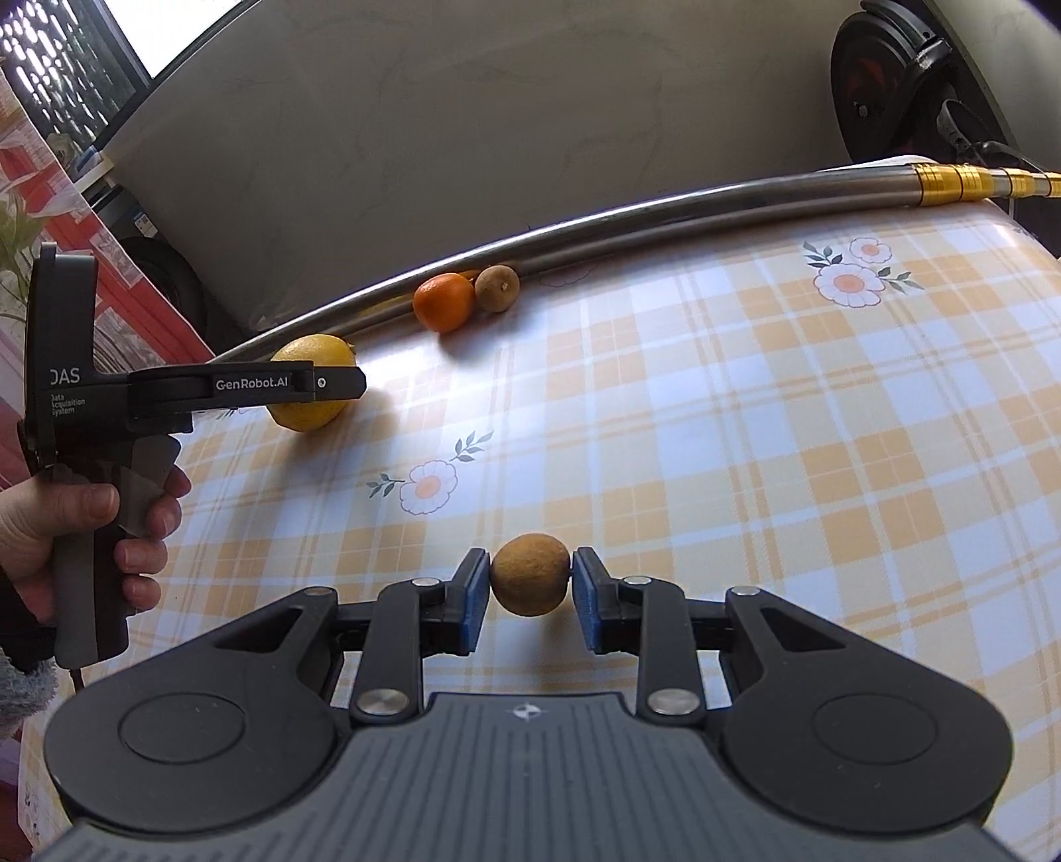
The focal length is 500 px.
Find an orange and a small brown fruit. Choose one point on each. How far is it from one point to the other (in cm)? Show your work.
Orange: at (443, 300), depth ≈ 28.5 cm
Small brown fruit: at (499, 282), depth ≈ 28.1 cm
Offset in the image plane ≈ 3.4 cm
Depth offset = 28.5 - 28.1 = 0.4 cm
Distance = √(offset in the image plane² + depth offset²) = √(3.4² + 0.4²) = 3.4 cm
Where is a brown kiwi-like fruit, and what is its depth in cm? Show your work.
Position in the image: (532, 567)
Opposite edges: (530, 533), (530, 616)
Apparent span = 616 - 533 = 83 px
Actual span ≈ 2.4 cm
Depth = focal length × actual span / apparent span = 500 × 2.4 / 83 = 14.5 cm
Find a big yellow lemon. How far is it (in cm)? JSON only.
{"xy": [300, 420], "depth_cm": 27.0}
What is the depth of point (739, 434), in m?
0.187
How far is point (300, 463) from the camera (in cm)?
28.2
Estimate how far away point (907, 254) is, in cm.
20.5
